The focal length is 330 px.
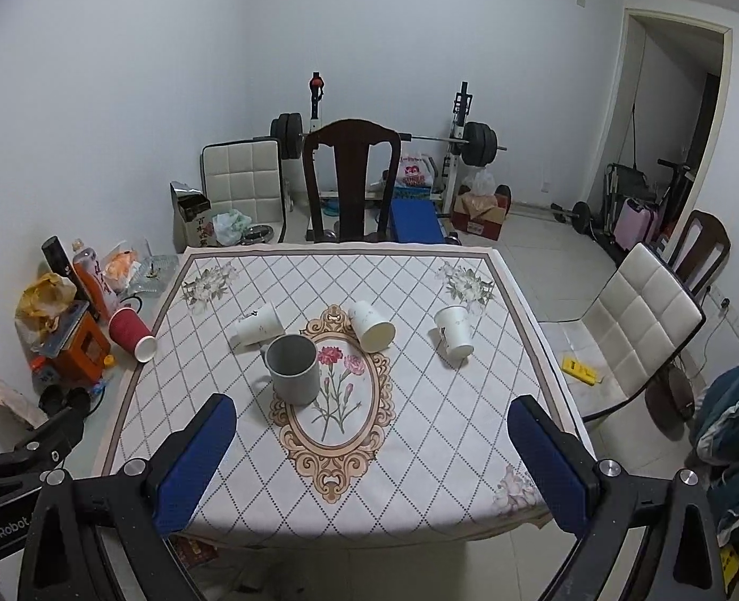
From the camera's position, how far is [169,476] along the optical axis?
67mm

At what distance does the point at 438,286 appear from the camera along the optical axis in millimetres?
781

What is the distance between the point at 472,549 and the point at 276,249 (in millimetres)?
1185

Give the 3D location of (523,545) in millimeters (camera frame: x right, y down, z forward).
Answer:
(564, 896, 849)

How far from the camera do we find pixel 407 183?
212.3cm

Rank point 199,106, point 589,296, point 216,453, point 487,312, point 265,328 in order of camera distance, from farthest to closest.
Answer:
point 589,296, point 199,106, point 487,312, point 265,328, point 216,453

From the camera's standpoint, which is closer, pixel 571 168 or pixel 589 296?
pixel 589 296

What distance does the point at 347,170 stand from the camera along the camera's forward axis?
52.49 inches

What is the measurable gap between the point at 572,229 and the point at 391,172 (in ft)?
7.20

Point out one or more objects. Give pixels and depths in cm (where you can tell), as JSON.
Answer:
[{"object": "grey mug", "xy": [295, 369]}, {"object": "patterned tablecloth", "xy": [427, 421], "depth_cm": 52.4}, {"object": "dark wooden chair", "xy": [350, 181], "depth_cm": 136.3}, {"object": "red paper cup", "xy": [132, 335], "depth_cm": 53.7}, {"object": "white padded chair", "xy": [634, 325], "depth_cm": 85.1}]

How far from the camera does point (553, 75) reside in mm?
1832

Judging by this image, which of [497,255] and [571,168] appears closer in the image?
[497,255]

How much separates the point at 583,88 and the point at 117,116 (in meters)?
3.09

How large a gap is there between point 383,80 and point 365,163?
3.601 ft

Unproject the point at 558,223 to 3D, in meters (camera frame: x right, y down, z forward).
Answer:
(1.775, -0.722, 2.652)

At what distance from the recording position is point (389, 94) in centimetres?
198.0

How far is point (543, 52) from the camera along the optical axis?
1.70 m

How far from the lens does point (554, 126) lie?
2.15 m
